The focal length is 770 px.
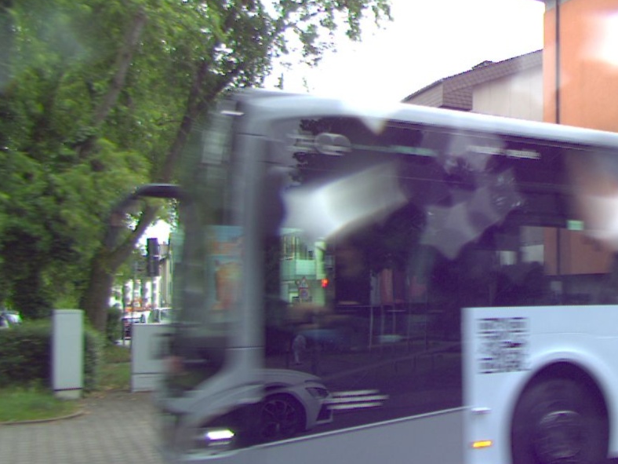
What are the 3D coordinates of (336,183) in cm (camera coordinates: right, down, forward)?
(20, -31, 517)

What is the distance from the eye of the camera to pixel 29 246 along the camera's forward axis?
14.3 meters

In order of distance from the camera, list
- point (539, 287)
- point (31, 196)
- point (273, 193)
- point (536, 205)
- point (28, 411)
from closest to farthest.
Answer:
point (273, 193) → point (539, 287) → point (536, 205) → point (28, 411) → point (31, 196)

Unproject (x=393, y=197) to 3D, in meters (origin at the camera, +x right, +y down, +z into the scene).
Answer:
(0.84, -0.33, 7.68)

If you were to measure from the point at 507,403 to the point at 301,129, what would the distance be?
8.00ft

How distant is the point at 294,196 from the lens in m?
5.24

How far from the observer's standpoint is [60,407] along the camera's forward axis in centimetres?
1096

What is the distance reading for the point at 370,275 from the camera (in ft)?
19.9

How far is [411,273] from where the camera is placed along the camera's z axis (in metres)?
5.93

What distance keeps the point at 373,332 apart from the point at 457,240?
0.95 m

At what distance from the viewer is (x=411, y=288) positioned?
5.77 metres

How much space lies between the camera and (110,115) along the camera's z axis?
56.1 ft

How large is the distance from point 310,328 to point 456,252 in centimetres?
131

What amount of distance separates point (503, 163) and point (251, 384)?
2.45 meters

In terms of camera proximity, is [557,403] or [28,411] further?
[28,411]

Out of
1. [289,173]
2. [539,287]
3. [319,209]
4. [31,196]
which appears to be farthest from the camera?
[31,196]

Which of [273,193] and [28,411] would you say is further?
[28,411]

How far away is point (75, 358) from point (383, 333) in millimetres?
7879

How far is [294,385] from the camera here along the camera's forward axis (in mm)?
5141

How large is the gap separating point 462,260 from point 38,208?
9824 mm

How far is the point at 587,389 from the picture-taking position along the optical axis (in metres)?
5.94

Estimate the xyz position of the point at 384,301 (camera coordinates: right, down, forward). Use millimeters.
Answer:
(594, 516, 6026)
